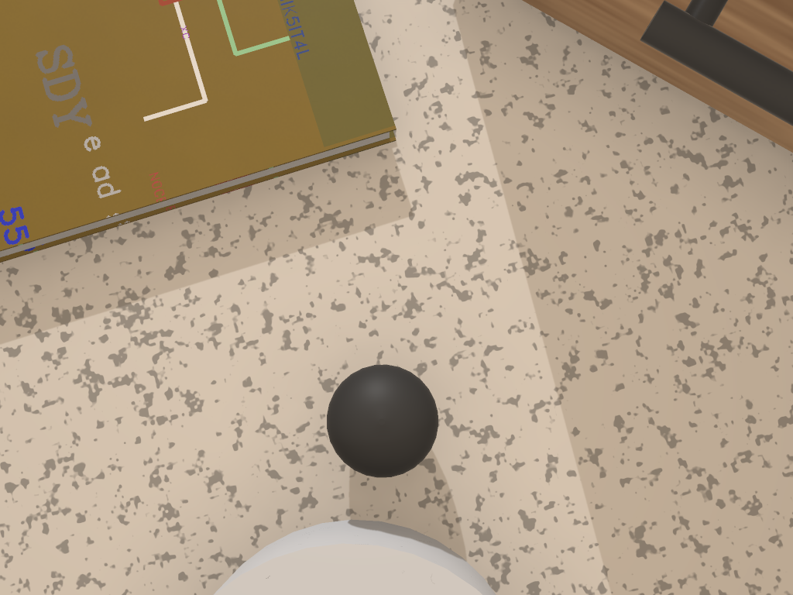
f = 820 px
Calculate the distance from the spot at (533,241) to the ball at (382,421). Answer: 0.089 m
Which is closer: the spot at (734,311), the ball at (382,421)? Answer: the ball at (382,421)
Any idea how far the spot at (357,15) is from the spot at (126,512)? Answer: 0.188 m
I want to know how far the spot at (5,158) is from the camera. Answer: 0.279 m
